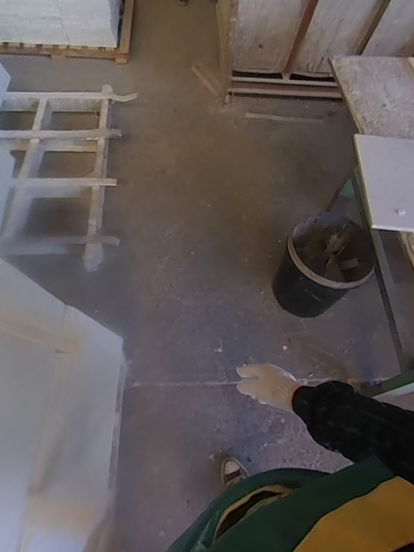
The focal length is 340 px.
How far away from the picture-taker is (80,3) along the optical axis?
1.947 meters

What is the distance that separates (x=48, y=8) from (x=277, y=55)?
1.360 meters

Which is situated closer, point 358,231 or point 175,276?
point 358,231

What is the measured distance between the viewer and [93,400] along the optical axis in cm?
98.7

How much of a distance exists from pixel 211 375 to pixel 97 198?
36.97 inches

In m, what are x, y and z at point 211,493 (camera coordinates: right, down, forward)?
(0.017, 0.742, 1.151)

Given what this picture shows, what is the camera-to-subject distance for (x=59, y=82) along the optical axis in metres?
2.296

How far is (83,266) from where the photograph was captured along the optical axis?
56.09 inches

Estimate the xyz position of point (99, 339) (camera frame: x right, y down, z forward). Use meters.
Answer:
(-0.338, 0.199, 1.063)

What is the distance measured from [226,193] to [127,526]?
1539 millimetres

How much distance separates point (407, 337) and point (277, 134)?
4.524 ft

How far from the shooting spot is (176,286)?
1.562 m

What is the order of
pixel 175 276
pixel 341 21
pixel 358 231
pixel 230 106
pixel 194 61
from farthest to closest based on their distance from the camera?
pixel 194 61, pixel 230 106, pixel 341 21, pixel 175 276, pixel 358 231

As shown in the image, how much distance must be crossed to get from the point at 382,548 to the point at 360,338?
1369 millimetres

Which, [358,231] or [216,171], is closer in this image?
[358,231]

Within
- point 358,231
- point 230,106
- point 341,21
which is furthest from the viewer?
point 230,106

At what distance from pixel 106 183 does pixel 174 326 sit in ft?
2.347

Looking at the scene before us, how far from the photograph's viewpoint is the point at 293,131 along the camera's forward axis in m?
2.123

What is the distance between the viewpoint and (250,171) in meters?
1.849

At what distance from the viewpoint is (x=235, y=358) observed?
143.1 centimetres

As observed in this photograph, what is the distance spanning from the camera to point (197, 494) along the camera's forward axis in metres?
1.147

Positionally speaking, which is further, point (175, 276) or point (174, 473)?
point (175, 276)

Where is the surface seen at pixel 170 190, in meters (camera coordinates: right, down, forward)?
(-0.203, -0.477, 1.891)
